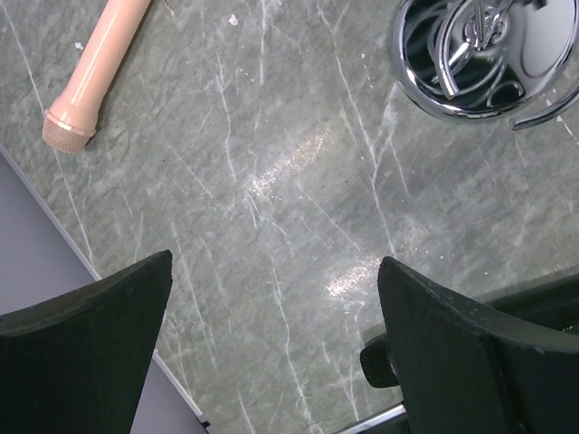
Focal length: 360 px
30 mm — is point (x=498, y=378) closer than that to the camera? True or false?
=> False
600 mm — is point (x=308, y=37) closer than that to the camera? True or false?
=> True
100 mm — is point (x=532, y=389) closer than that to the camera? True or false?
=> True
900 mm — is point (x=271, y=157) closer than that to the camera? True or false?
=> True
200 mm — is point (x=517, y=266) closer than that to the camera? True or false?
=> False
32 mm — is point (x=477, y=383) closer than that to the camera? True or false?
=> False
